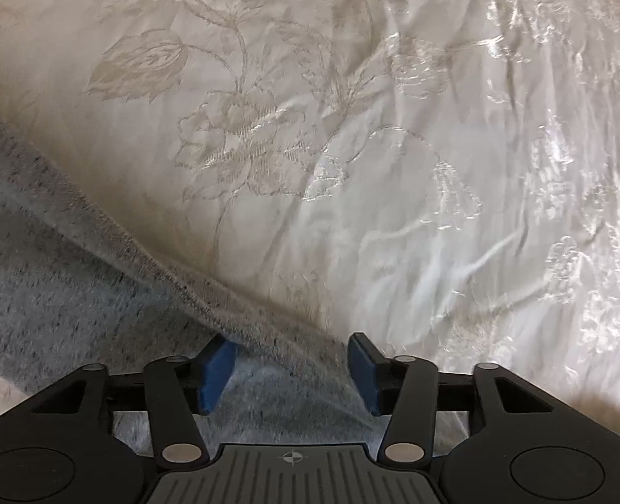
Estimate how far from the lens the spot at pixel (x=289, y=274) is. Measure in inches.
about 8.0 in
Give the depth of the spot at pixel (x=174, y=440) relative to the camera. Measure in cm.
about 6.3 cm
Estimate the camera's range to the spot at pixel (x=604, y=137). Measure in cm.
about 29.7 cm
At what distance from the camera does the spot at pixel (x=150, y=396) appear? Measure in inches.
about 3.1 in
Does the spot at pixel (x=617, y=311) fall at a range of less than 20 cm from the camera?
no
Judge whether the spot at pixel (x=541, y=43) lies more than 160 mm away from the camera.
yes
